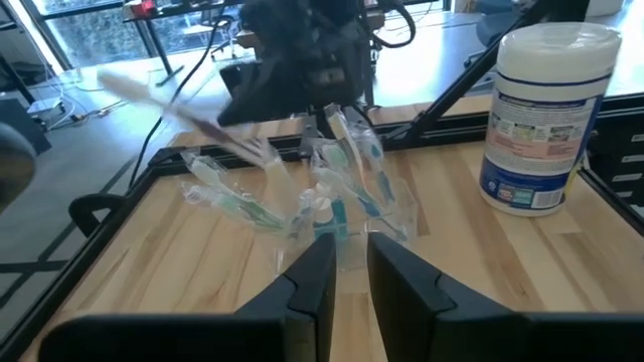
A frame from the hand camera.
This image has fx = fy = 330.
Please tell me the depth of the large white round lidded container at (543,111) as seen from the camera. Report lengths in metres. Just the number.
0.334
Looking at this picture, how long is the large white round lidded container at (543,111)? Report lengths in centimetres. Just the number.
22.5
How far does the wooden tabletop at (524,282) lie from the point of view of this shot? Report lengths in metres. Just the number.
0.350
